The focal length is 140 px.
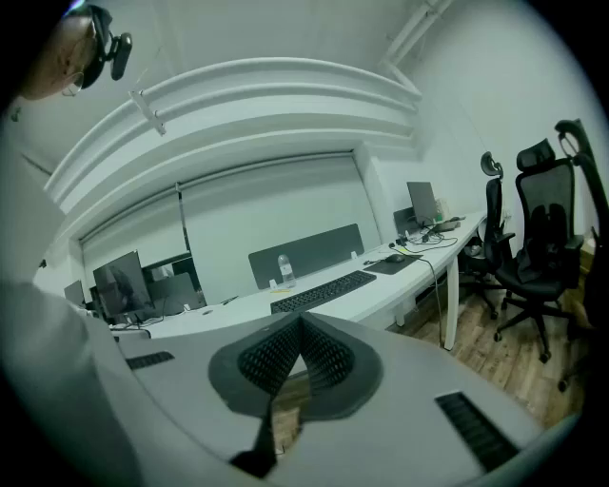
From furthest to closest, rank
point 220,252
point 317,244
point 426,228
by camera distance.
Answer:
1. point 426,228
2. point 220,252
3. point 317,244

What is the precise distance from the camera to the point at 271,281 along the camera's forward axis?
86.0cm

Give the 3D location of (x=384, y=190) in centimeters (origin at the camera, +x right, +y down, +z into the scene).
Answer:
(74.8, -47.7, 120.3)

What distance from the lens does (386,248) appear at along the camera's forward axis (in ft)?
3.19

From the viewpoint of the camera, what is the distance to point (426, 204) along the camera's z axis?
1115 mm

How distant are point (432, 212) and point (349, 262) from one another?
1104 millimetres

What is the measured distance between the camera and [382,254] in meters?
0.89

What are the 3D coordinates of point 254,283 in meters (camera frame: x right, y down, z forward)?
(-0.405, 0.341, 1.092)

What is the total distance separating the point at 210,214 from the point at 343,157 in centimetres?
140.5

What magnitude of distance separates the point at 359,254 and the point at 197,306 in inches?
45.71

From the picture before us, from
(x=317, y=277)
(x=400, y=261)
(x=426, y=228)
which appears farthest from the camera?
(x=426, y=228)

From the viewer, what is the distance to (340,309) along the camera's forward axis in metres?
0.42

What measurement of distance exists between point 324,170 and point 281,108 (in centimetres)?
68.5

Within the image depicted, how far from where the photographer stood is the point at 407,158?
4.549ft

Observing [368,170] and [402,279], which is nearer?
[402,279]

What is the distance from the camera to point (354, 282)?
0.56 metres

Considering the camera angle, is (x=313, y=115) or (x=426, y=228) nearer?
(x=313, y=115)

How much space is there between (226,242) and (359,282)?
1008 mm

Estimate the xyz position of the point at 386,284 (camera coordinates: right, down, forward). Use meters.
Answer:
(0.298, 0.158, 0.471)

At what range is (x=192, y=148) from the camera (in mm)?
864

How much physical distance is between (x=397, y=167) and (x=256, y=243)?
1.63 meters

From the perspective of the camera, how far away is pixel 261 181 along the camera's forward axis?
117.1cm

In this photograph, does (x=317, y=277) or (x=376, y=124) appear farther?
(x=376, y=124)
